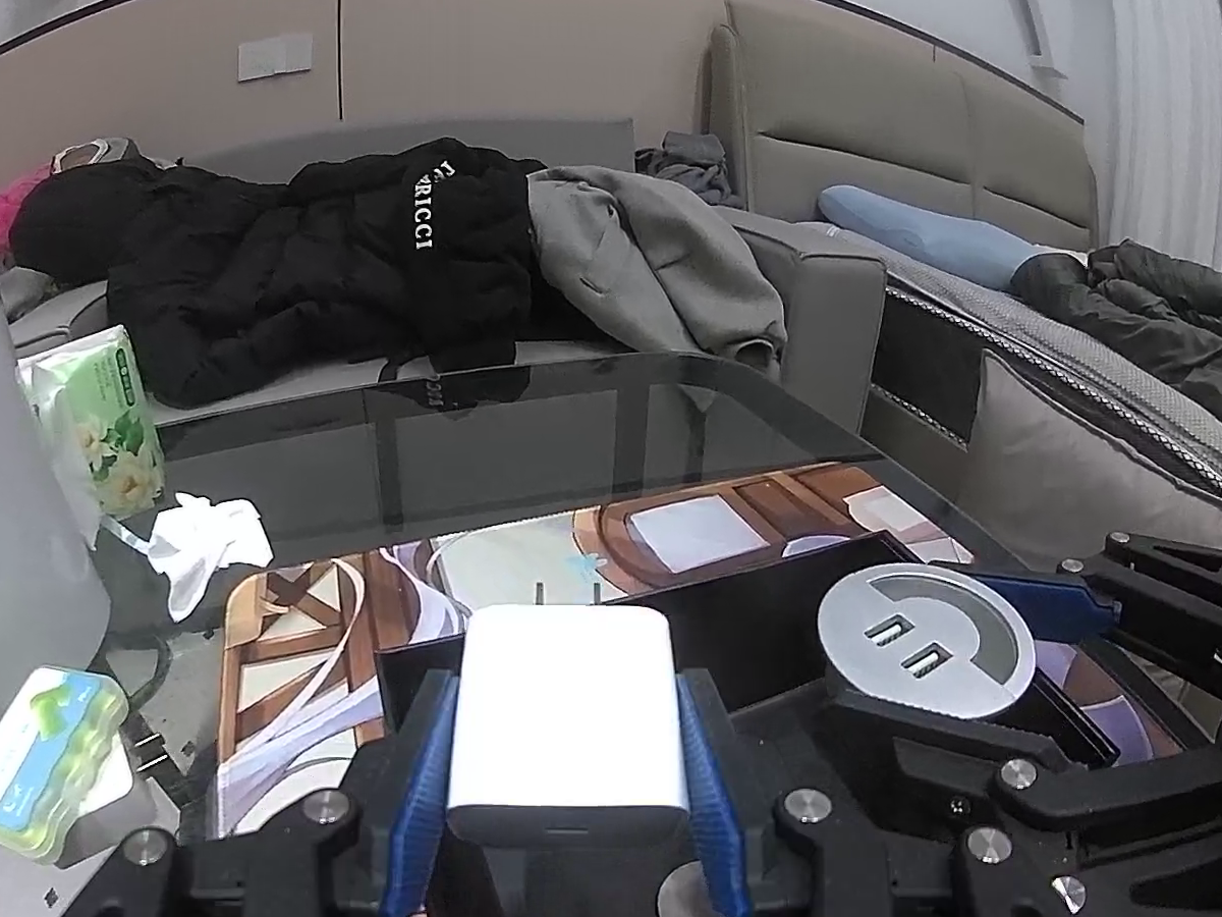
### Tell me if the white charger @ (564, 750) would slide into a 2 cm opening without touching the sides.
nope

